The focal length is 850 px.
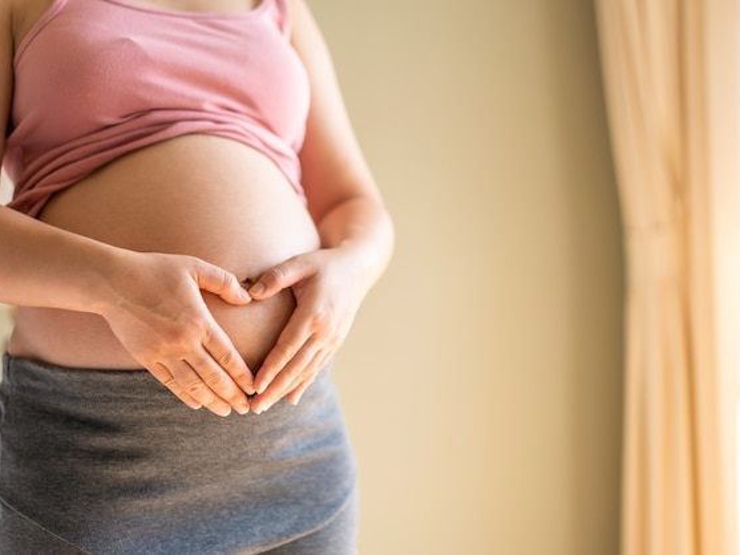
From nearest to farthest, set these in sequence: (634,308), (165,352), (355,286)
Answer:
1. (165,352)
2. (355,286)
3. (634,308)

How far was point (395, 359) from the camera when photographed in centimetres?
178

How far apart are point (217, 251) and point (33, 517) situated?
0.32 m

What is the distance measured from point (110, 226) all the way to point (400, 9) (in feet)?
3.55

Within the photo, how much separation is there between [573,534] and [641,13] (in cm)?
108

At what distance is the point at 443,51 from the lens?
5.90 ft

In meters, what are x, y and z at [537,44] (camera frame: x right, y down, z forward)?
(0.36, -0.50, 1.82)

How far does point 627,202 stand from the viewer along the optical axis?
1.72 m

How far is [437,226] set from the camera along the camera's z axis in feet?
5.91

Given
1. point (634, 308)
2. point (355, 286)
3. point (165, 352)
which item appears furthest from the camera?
point (634, 308)

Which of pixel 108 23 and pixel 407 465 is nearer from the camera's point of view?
pixel 108 23

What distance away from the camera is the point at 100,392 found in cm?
86

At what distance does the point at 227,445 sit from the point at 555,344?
3.55 ft

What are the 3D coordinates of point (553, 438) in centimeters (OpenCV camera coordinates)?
(39, 35, 183)

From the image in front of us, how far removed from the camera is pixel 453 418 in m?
1.80

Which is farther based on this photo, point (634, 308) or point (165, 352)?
point (634, 308)

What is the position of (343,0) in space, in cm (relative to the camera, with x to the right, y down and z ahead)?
(-6, -58, 177)

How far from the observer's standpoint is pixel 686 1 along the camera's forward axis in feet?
5.08

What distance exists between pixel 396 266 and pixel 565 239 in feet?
1.22

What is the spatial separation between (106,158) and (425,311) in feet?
3.22

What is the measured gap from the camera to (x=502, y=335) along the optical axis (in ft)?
5.96

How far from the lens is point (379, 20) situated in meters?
1.78

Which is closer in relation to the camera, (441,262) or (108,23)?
(108,23)
